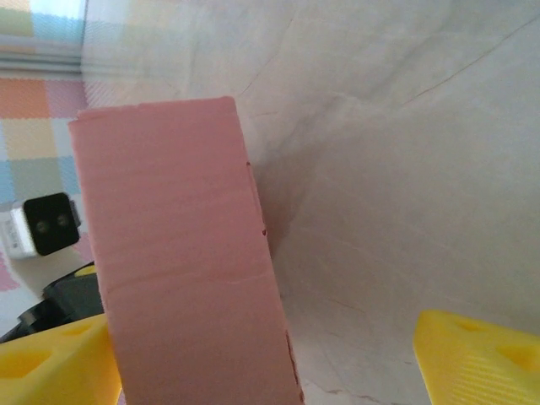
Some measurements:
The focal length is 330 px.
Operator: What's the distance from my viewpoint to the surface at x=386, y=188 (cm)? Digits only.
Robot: 11.9
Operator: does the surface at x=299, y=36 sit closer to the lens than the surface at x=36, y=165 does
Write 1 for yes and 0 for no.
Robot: 1
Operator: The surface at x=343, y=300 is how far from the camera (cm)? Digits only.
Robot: 14.6
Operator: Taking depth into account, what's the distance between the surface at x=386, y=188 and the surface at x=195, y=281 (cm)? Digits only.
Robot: 7.5
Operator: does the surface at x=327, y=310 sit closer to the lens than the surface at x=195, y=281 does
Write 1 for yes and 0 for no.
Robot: 0
